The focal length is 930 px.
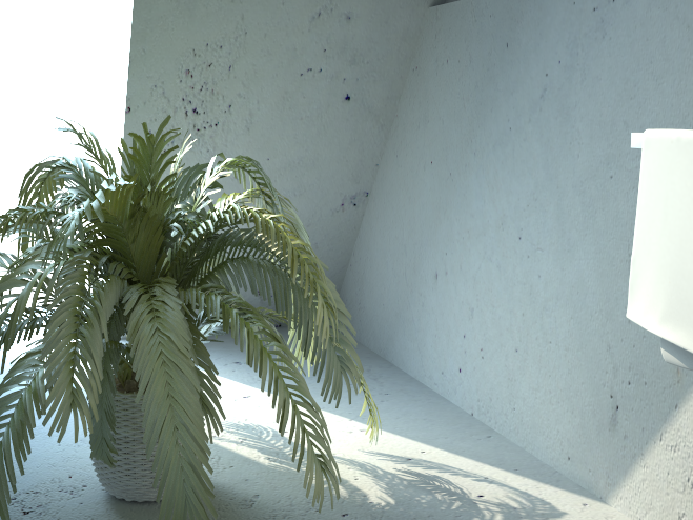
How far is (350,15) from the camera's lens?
2.89 metres

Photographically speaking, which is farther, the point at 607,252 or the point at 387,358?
the point at 387,358

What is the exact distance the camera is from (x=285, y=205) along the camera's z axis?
2354 millimetres

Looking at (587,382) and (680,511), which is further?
(587,382)

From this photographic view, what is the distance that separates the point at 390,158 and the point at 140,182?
1407 mm

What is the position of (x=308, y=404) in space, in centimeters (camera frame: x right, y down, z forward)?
(-8, 29, 189)

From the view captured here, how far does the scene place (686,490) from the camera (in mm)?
1982

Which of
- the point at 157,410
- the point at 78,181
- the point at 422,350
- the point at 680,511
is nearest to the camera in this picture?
the point at 157,410

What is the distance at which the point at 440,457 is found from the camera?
2.50 metres

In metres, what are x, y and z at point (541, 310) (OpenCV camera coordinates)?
(0.50, 0.13, 2.45)

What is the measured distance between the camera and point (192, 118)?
3000 millimetres

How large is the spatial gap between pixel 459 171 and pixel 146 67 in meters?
1.00

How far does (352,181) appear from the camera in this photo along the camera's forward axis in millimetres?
3418

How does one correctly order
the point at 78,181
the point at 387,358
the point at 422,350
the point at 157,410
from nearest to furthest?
the point at 157,410, the point at 78,181, the point at 422,350, the point at 387,358

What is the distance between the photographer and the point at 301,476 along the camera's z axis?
2.35 meters

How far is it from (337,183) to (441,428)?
1069mm

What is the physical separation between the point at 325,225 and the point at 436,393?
2.74 feet

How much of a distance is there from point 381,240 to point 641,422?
1.48m

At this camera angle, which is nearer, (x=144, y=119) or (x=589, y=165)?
(x=589, y=165)

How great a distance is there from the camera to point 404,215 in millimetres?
3217

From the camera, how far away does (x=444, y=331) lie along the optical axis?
2978 millimetres

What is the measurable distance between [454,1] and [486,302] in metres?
0.90

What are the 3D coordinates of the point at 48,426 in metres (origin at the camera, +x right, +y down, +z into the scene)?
(-0.86, 0.48, 2.66)
